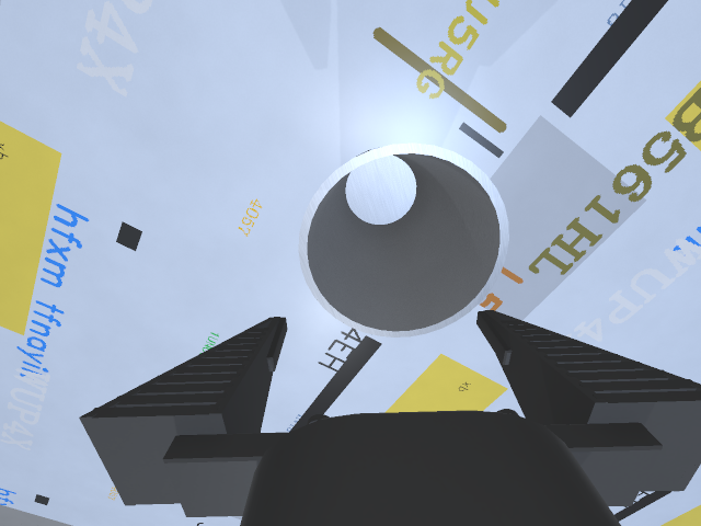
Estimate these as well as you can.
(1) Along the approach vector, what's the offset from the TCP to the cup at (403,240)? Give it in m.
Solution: 0.074
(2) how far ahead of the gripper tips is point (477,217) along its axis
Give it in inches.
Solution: 0.7
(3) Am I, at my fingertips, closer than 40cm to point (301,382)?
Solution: yes
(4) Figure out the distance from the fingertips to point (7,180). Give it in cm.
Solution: 26.1
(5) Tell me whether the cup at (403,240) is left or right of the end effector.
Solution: right
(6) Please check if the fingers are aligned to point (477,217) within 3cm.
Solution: no
